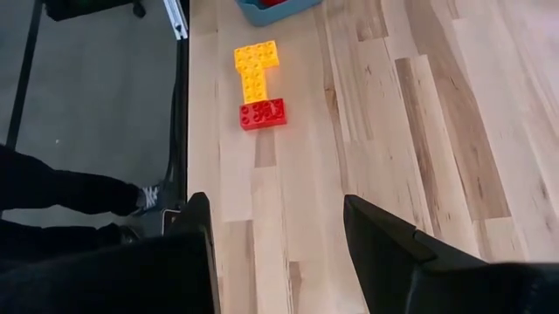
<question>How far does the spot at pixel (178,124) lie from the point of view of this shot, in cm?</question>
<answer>roughly 43.9 cm</answer>
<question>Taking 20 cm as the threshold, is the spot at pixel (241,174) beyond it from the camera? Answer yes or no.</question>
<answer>yes</answer>
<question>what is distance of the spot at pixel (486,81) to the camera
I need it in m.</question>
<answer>roughly 0.371 m</answer>
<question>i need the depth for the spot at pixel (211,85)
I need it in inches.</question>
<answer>roughly 17.7 in</answer>
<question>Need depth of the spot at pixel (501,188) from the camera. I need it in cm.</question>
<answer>roughly 33.3 cm</answer>
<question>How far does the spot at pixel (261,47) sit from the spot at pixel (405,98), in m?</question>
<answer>roughly 0.220 m</answer>
